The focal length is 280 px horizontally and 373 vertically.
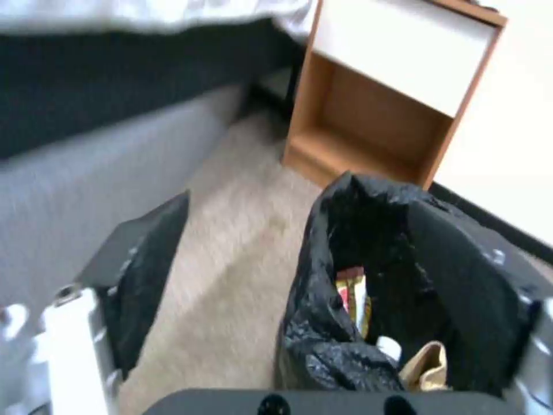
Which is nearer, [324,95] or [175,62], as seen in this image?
[175,62]

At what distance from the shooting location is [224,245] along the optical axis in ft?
2.01

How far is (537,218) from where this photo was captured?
90.4cm

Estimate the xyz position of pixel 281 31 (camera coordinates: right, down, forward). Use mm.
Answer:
(14, -369, 794)

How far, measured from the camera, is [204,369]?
1.417 ft

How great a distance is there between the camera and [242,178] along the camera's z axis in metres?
0.80

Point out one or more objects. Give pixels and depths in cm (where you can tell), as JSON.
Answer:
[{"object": "brown wrapper", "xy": [428, 367]}, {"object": "red-white packet", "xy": [353, 296], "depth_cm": 36.7}, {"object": "white bottle cap", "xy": [390, 348]}]

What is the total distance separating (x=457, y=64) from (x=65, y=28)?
27.66 inches

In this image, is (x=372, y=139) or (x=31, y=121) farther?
(x=372, y=139)

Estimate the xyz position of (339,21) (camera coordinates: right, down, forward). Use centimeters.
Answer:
(15.6, -34.6, 70.2)

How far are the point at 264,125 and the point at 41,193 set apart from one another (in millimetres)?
815

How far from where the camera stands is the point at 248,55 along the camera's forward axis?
695mm

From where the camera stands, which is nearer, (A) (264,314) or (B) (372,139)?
(A) (264,314)

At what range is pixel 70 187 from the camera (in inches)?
14.13

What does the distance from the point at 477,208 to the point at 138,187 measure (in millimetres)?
1066

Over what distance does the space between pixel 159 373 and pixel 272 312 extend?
208 mm

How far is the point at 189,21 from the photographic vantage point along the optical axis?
42.6 cm

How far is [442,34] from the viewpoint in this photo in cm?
60.8
